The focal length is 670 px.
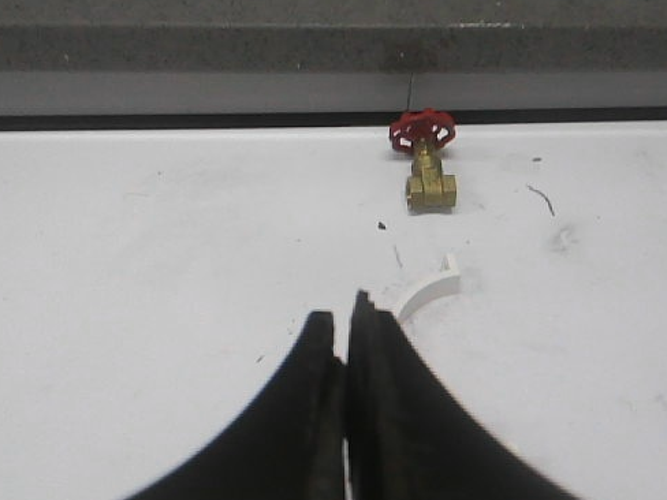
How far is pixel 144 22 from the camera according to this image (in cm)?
46.9

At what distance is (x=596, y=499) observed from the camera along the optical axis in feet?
1.15

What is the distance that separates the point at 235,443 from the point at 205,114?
491mm

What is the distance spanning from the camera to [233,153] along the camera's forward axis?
20.45 inches

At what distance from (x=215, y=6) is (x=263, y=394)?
1.467 feet

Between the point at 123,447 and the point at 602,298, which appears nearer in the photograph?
the point at 123,447

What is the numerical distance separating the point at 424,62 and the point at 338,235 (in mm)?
155

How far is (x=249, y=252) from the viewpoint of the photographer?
1.496 ft

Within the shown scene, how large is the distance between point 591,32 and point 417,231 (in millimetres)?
198

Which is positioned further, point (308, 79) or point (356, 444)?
point (308, 79)

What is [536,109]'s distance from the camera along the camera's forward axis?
21.88 inches

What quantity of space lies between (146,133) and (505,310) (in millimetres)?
307

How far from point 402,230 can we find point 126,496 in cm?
23.7

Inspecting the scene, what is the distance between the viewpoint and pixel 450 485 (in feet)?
0.22

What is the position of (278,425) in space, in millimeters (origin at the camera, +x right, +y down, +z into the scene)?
(-7, 21, 83)

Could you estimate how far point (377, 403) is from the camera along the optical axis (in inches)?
3.45

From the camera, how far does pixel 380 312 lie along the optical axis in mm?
122

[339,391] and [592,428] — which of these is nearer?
[339,391]

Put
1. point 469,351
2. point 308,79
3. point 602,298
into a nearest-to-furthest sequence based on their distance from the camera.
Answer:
1. point 469,351
2. point 602,298
3. point 308,79

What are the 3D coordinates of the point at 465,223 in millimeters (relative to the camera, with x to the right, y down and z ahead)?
(94, -19, 476)

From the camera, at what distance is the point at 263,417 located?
0.09 metres

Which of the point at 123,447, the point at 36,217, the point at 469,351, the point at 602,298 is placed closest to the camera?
the point at 123,447

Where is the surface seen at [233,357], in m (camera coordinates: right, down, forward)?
(-0.059, 0.063, 0.403)
